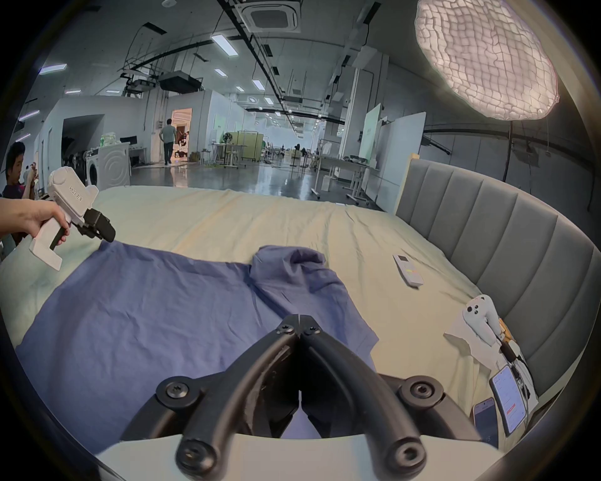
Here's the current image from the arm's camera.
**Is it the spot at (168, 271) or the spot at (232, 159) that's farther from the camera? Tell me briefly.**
The more distant is the spot at (232, 159).

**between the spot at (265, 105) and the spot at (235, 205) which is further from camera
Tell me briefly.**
It's the spot at (265, 105).

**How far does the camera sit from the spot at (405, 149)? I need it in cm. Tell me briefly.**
The depth is 224.9 centimetres.

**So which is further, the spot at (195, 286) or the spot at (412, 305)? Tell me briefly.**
The spot at (412, 305), it's more distant.

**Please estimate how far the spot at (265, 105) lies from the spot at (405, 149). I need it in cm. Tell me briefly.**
Estimated: 610.7 centimetres.

